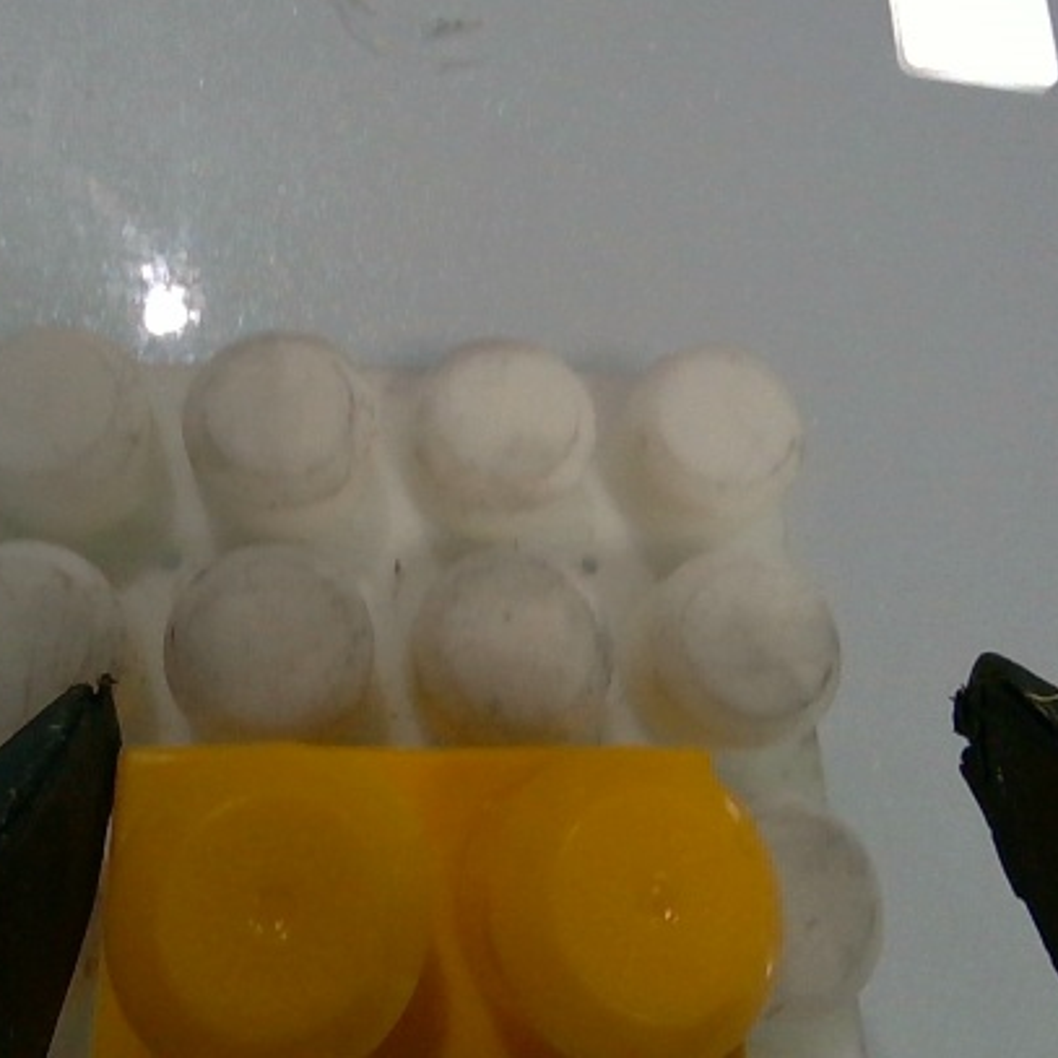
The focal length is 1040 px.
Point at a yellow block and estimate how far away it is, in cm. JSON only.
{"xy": [445, 903], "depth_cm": 8.9}
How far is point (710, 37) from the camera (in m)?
0.207
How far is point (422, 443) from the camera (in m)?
0.132
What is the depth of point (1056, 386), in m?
0.182
